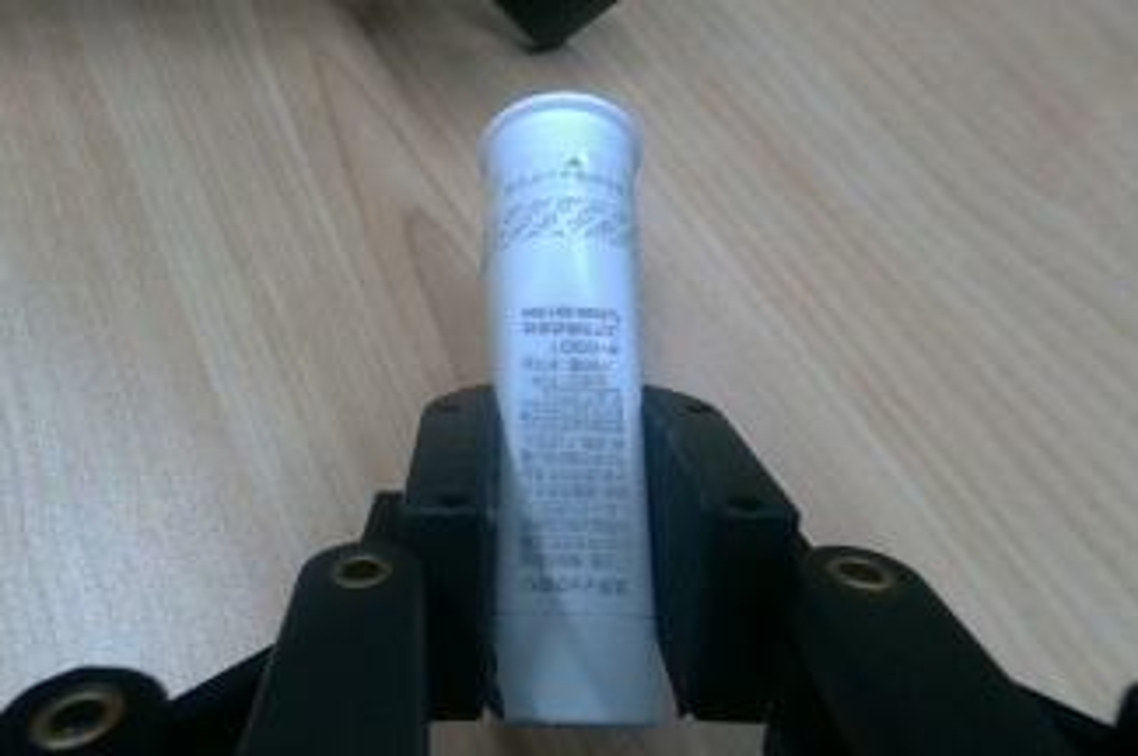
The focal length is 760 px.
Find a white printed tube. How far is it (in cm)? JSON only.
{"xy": [572, 400], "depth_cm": 9.5}
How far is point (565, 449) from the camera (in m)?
0.093
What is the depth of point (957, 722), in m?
0.054
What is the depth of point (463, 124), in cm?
16.1
